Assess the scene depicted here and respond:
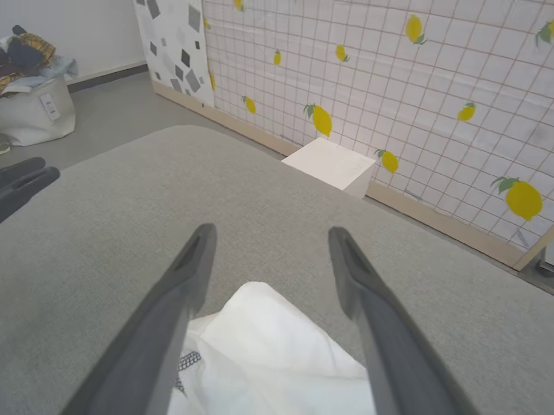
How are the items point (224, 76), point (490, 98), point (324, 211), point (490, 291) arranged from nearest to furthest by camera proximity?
point (490, 291) < point (324, 211) < point (490, 98) < point (224, 76)

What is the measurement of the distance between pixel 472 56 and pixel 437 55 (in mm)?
72

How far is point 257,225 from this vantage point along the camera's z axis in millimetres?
369

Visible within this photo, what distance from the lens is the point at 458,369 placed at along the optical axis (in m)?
0.251

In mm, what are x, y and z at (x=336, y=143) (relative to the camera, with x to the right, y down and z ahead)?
(202, -217, 978)

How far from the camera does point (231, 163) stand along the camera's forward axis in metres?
0.485

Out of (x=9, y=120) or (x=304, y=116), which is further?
(x=9, y=120)

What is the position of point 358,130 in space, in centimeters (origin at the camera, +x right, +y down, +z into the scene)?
(25.3, -24.0, 90.5)

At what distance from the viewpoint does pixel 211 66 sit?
1.200m

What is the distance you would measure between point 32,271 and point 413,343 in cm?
40.4

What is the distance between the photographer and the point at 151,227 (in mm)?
360

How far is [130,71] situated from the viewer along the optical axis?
75.24 inches

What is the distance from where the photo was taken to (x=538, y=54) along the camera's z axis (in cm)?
56.3

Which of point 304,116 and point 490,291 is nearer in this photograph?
point 490,291

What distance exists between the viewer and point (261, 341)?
25.7cm

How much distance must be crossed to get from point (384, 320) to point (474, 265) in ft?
1.144

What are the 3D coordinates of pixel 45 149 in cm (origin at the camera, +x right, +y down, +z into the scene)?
(-106.8, -26.8, 124.0)

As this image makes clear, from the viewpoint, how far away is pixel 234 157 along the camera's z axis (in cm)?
50.1

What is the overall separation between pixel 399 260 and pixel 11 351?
416 mm

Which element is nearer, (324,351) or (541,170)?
(324,351)

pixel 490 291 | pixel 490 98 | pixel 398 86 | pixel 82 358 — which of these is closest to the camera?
pixel 82 358

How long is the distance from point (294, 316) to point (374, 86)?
73.5 centimetres

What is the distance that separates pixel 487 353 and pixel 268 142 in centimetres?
105.5
